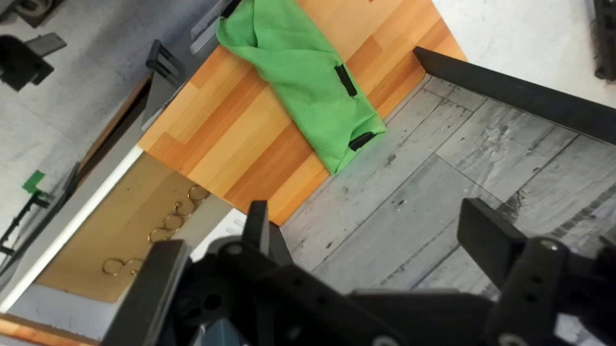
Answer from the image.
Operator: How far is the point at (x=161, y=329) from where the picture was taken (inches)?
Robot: About 3.2 in
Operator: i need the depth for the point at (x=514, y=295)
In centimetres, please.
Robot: About 8.5 cm
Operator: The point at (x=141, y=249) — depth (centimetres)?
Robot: About 68.0 cm
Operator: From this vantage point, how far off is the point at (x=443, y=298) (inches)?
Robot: About 3.7 in
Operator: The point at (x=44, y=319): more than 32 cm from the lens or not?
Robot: Yes
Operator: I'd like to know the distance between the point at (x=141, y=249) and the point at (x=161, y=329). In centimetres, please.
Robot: About 67.5 cm
